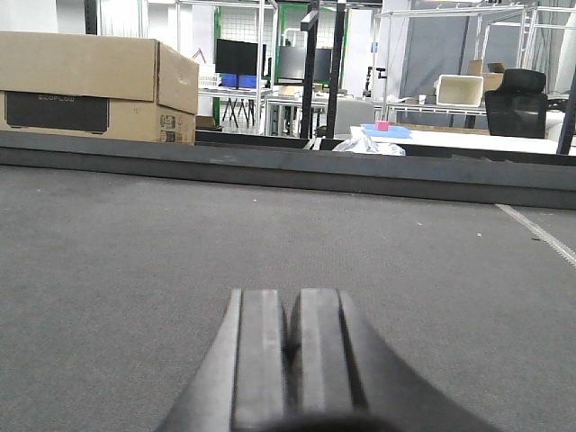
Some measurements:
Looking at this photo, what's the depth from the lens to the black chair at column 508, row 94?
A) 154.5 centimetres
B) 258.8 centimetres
B
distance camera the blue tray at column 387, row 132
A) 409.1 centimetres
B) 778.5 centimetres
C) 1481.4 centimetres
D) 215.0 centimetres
D
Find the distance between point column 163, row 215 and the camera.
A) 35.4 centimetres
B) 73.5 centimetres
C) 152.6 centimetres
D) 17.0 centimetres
B
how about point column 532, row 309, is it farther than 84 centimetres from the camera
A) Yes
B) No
B
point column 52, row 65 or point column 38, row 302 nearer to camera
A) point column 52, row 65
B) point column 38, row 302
B
